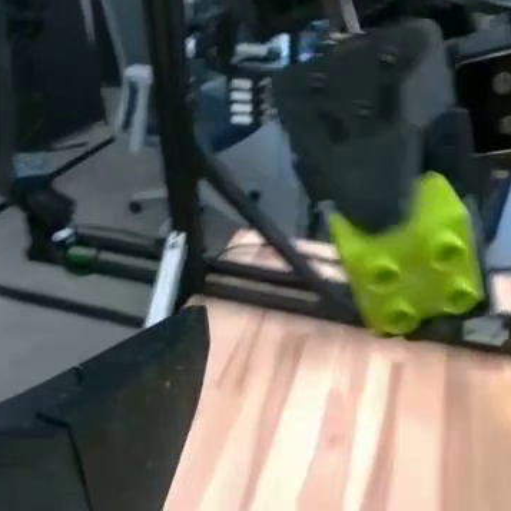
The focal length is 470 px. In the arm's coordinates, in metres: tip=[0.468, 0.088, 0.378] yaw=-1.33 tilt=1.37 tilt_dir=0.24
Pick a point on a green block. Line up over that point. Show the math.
Green block: at (412, 269)
Spot straight below the gripper: (371, 329)
Error right in the image: about 0.008 m
Error up in the image: about 0.005 m
Image right, in the arm's axes = (cos(yaw), sin(yaw)) = (cos(-1.33), sin(-1.33)) = (0.238, -0.971)
Image up, in the arm's axes = (-sin(yaw), cos(yaw)) = (0.971, 0.238)
Move = error right * image right + error up * image up = 0.008 * (0.238, -0.971) + 0.005 * (0.971, 0.238) = (0.007, -0.007) m
Goal = tip + move = (0.468, 0.088) + (0.007, -0.007) = (0.475, 0.081) m
Distance to move = sqrt(0.007^2 + (-0.007)^2) = 0.010 m
Lined up before the move (within 0.02 m)? 0.010 < 0.02, so yes
